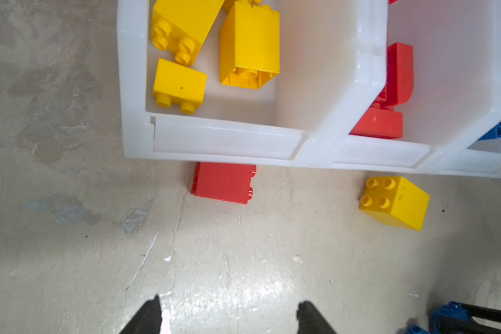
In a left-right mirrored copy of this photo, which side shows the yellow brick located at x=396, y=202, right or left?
Left.
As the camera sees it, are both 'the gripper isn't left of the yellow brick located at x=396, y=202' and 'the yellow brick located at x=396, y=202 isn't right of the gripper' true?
No.
